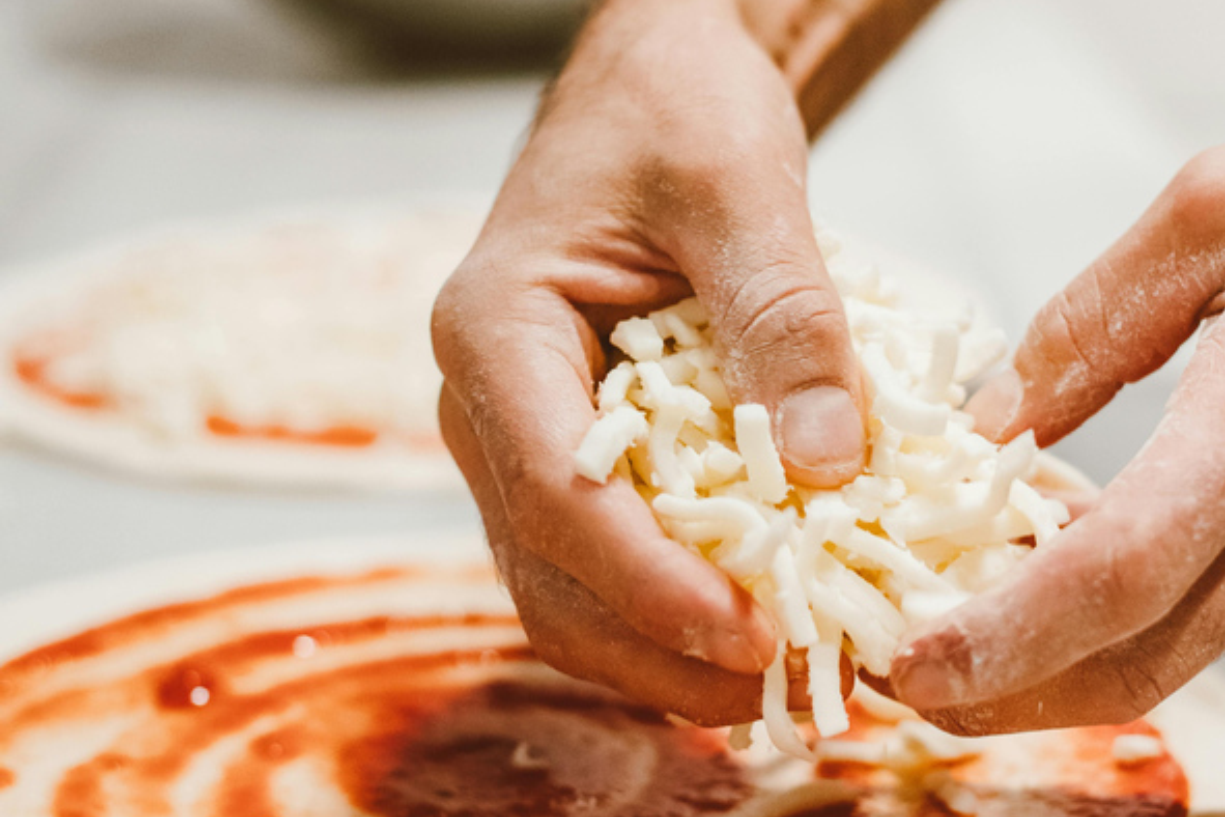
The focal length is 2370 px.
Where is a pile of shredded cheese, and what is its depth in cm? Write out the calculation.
Pixel: (846, 531)
Endpoints: (602, 386), (1012, 565)
Size in the image = √((1012 - 602)² + (565 - 386)²) = 447 px
Real size ≈ 8.2 cm
Distance from the camera = focal length × real size / size in the image = 2370 × 8.2 / 447 = 43.5 cm
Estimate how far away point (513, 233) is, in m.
0.469
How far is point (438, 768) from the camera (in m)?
0.497
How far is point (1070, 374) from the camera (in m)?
0.472
